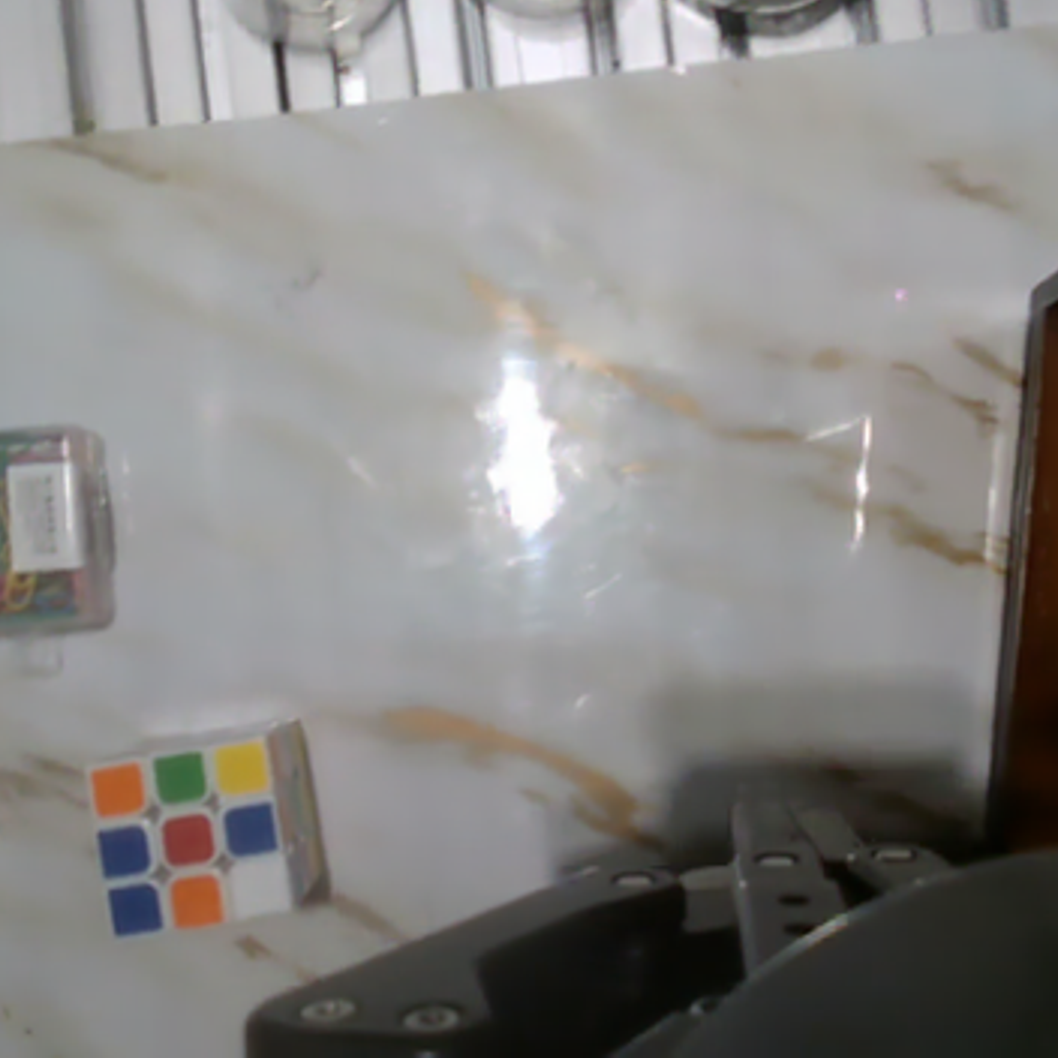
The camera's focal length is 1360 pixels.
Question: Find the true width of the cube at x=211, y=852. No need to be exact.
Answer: 69 mm

